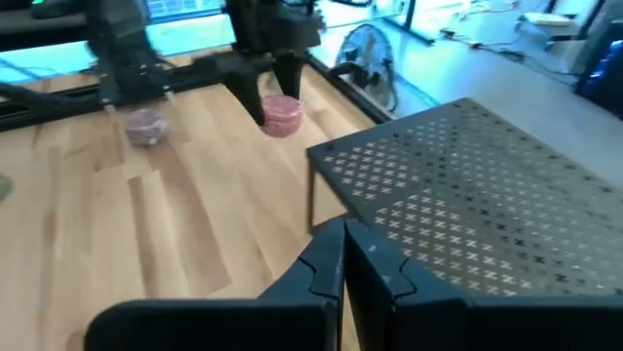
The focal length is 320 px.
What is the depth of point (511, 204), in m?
0.252
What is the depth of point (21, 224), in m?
0.400
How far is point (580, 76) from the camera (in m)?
2.496
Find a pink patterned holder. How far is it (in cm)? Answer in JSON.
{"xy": [282, 107], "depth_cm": 40.8}
